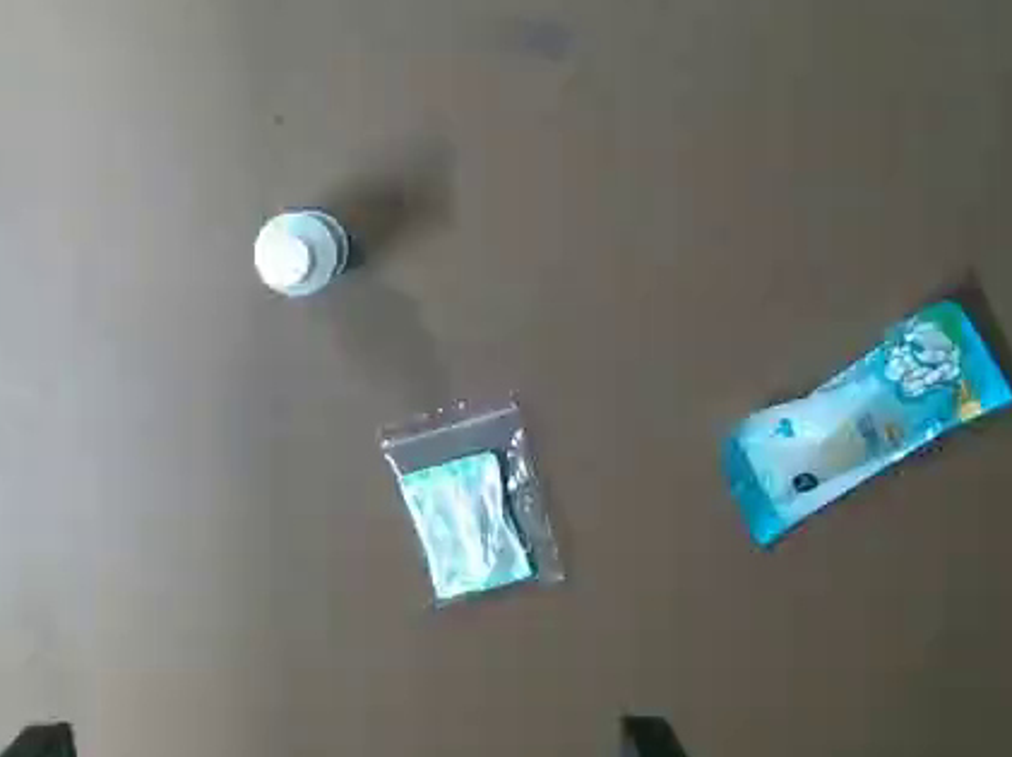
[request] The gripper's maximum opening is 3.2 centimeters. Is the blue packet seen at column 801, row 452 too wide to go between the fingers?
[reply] Yes
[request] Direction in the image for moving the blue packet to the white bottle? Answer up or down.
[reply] Up
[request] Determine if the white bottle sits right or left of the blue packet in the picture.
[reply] Left
